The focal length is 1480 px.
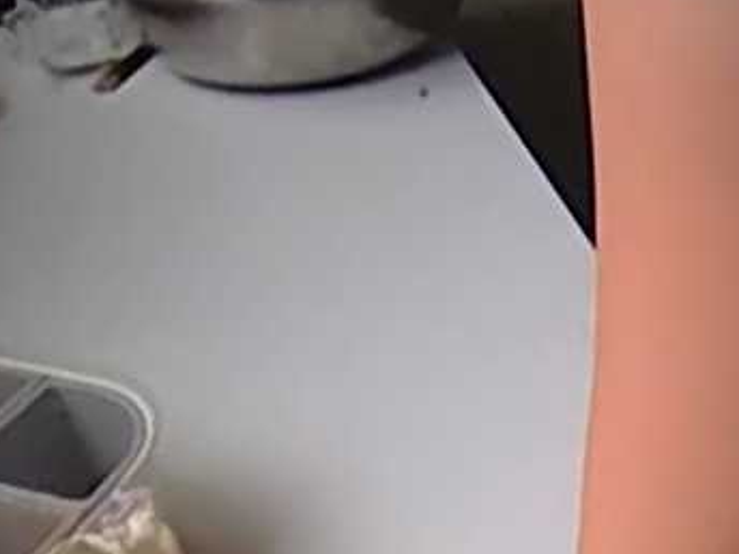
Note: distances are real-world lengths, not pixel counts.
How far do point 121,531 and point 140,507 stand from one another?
0.039 feet

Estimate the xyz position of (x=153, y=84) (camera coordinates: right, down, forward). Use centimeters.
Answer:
(-14.5, -12.9, 103.8)

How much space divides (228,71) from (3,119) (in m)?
0.162

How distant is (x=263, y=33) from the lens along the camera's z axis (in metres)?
0.981

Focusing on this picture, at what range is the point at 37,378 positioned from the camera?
24.63 inches

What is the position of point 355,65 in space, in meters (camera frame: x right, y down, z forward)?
(-0.008, -0.138, 0.988)

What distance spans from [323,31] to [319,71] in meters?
0.027

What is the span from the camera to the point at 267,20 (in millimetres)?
979

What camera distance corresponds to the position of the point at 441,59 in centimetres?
100.4

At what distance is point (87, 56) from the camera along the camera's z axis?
108.3cm

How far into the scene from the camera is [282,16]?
3.200 feet

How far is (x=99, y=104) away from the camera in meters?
1.037

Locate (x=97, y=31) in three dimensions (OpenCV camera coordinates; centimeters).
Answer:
(-18.9, -17.1, 108.0)

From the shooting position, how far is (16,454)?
596 mm

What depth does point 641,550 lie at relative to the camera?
31.7 centimetres

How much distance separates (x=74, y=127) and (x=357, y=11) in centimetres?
20.4
